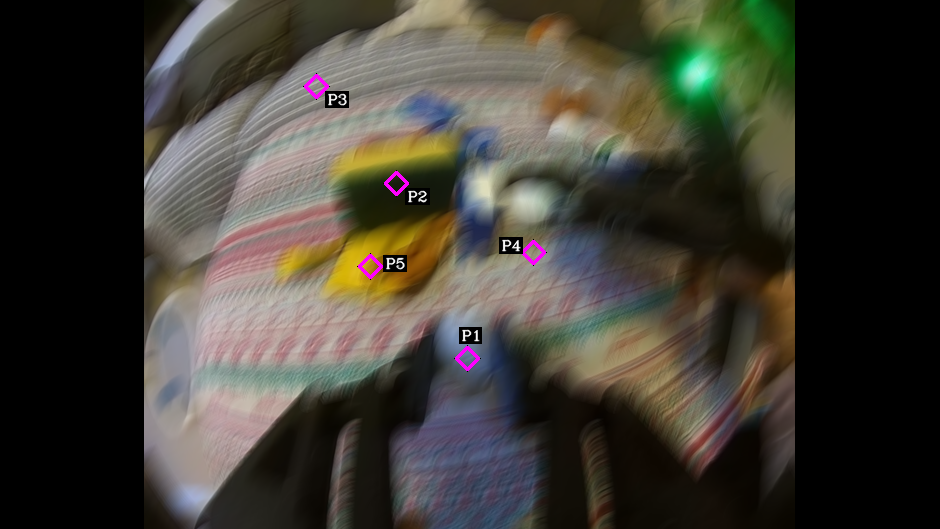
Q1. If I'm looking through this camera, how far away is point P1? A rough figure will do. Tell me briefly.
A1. Roughly 10 cm.

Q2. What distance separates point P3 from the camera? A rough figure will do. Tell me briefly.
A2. The camera is 28 cm from point P3.

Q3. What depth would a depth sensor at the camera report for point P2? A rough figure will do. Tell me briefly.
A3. It's about 15 cm away.

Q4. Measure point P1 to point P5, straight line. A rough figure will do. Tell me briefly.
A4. About 9 cm.

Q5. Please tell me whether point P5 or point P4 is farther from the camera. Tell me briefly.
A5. Point P4 sits farther back.

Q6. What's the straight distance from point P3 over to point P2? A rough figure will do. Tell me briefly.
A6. 35 cm or so.

